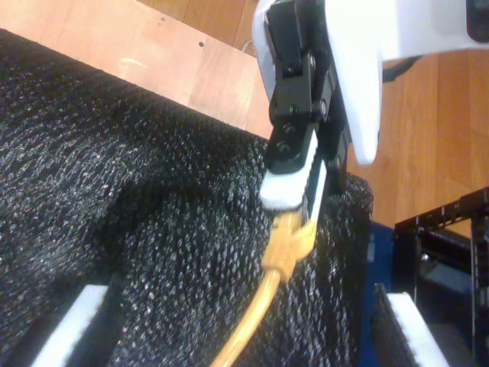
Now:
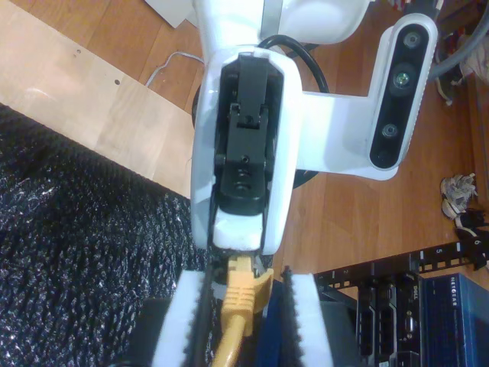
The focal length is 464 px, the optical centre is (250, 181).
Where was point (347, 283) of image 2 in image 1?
[458, 218]
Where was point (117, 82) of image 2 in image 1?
[201, 44]
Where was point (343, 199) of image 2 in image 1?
[457, 153]
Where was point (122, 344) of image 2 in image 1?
[228, 279]
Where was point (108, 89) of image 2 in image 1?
[194, 52]
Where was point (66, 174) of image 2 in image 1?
[160, 127]
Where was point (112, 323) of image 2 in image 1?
[217, 263]
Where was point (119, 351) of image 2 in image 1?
[226, 287]
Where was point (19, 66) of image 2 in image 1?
[111, 40]
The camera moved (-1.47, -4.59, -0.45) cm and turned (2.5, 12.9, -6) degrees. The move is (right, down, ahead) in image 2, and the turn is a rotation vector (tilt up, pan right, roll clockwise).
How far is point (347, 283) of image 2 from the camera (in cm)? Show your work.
In image 1: (458, 218)
Lens distortion: small
Corrected for the turn = (458, 218) rotated by (-2.5, -12.9, 6) degrees = (338, 250)
Shift in y = 250 − 283 = -33 px
Pixels from centre = 250 − 181 = 69 px
Depth = (focal length × move down − pixels from centre × move ahead) / shift = (464 × (-4.59) − 69 × (-0.45)) / (-33) = (-2129.76 − (-31.05)) / (-33) = -2098.71 / (-33) = 63.6 cm
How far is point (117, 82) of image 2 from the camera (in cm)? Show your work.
In image 1: (201, 44)
Lens distortion: small
Corrected for the turn = (201, 44) rotated by (-2.5, -12.9, 6) degrees = (107, 50)
Shift in y = 50 − 82 = -32 px
Pixels from centre = 50 − 181 = -131 px
Depth = (focal length × move down − pixels from centre × move ahead) / shift = (464 × (-4.59) − (-131) × (-0.45)) / (-32) = (-2129.76 − 58.95) / (-32) = -2188.71 / (-32) = 68.4 cm
